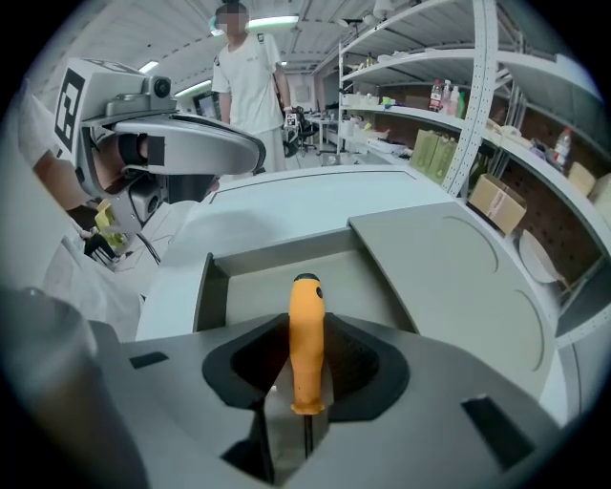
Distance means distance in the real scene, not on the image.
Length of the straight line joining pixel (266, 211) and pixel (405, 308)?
About 0.221 m.
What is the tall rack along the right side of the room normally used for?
It is normally used for storing items on its shelves.
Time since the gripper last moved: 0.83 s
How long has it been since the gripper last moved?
It has been 0.83 s since the gripper last moved.
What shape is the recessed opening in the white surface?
The recessed opening is roughly rectangular.
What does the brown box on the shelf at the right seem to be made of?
It seems to be made of cardboard.
